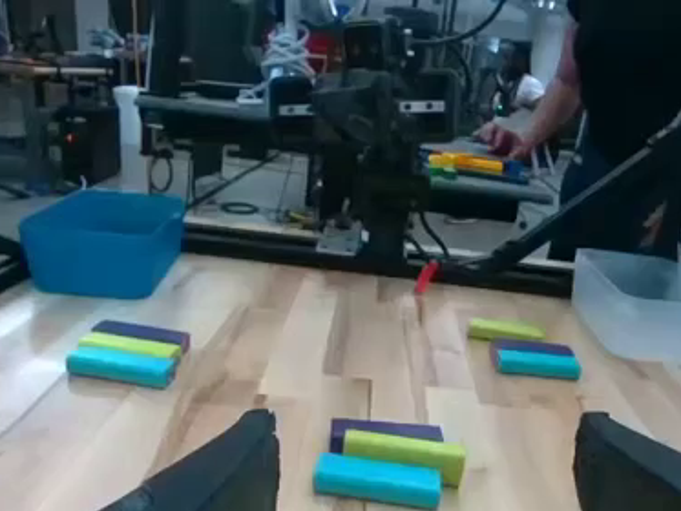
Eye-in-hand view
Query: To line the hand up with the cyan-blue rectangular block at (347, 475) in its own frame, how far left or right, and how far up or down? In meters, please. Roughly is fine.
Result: You'd move 0.03 meters left and 0.14 meters down.
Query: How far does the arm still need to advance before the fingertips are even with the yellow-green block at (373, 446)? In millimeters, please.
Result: Approx. 227 millimeters.
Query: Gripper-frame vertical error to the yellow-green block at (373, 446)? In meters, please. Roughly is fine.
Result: Go 0.14 meters down.
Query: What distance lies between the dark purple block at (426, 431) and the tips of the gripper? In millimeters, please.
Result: About 293 millimeters straight-line.
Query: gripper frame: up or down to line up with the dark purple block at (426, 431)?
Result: You'd move down.
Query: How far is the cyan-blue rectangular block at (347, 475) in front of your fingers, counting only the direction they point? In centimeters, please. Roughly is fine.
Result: Roughly 20 centimeters ahead of the tips.
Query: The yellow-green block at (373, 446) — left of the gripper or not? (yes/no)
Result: Yes
